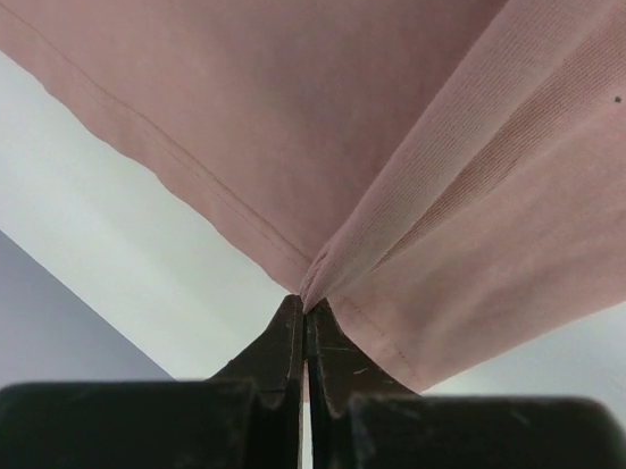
The camera's distance to pixel (191, 318) is greater than its distance to pixel (260, 67) by 119 mm.
The distance between the lens and pixel (462, 111) is 123 mm.
The camera sees pixel (567, 65) at a depth of 113 mm.
The vector from pixel (558, 179) to pixel (517, 90) has a length of 33 mm.
